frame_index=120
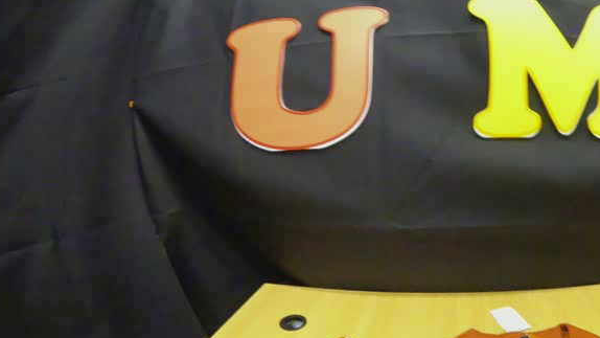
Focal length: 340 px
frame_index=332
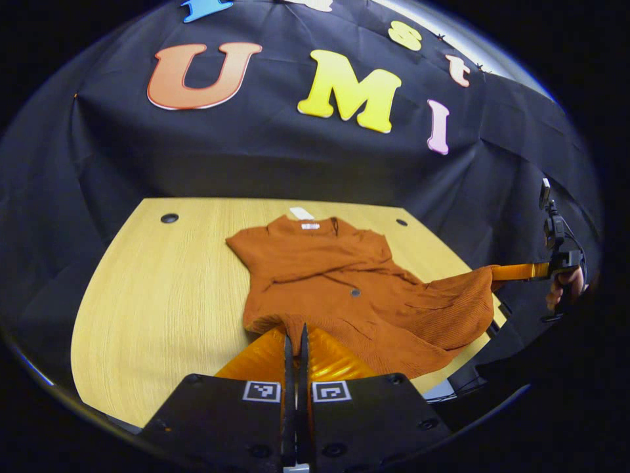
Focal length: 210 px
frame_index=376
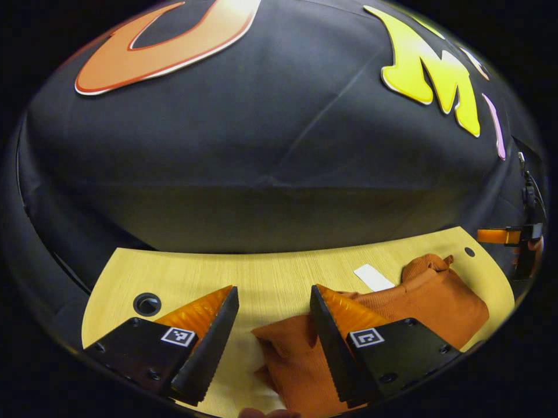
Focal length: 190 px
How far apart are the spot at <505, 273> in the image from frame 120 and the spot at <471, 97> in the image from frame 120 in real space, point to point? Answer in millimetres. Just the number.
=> 380
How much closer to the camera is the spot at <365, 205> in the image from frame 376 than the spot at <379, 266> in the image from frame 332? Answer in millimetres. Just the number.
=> 187
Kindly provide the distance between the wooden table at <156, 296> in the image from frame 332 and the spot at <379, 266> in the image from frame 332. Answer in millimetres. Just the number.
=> 473
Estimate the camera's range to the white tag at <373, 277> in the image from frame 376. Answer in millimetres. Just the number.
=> 309
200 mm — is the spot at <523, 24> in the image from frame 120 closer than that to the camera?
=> No
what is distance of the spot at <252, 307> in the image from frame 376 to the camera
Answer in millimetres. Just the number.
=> 251
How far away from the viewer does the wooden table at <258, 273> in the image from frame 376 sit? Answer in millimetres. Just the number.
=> 316
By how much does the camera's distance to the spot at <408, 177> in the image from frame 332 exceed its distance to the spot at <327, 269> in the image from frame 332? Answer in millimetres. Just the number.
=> 403
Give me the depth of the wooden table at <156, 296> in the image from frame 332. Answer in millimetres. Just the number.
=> 269
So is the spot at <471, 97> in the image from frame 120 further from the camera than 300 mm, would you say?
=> Yes
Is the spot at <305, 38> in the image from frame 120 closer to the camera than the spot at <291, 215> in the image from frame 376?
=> No
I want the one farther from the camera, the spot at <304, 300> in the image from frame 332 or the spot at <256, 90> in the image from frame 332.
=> spot at <256, 90> in the image from frame 332
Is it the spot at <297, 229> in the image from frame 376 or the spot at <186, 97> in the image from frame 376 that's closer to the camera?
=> spot at <186, 97> in the image from frame 376
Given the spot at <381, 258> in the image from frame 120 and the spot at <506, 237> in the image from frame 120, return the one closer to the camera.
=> spot at <506, 237> in the image from frame 120
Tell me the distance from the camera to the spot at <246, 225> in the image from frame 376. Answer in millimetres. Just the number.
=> 287
